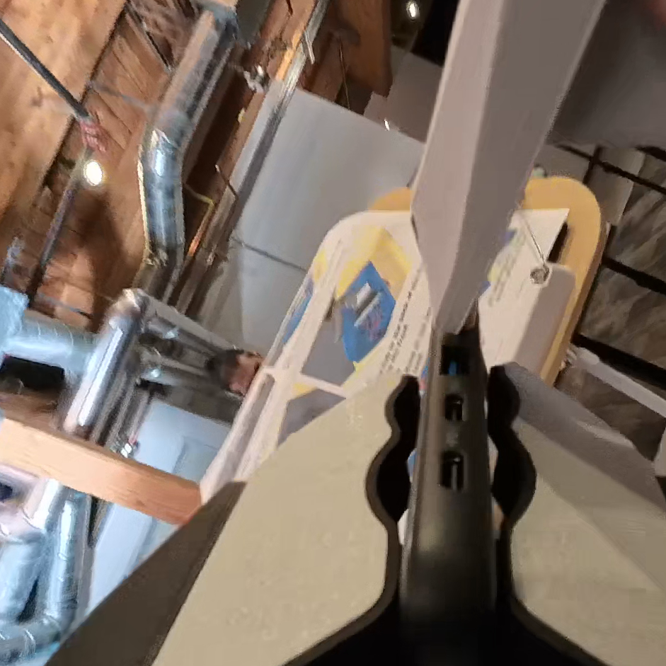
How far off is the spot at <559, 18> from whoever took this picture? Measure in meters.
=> I'd say 0.073 m.
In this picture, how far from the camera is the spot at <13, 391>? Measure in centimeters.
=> Somewhere near 352.7 cm.
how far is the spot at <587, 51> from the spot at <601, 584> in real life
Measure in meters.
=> Approximately 0.073 m.
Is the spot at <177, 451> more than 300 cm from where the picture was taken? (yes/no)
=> yes
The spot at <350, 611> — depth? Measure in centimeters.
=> I'd say 6.7 cm.
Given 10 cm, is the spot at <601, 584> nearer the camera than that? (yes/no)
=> yes
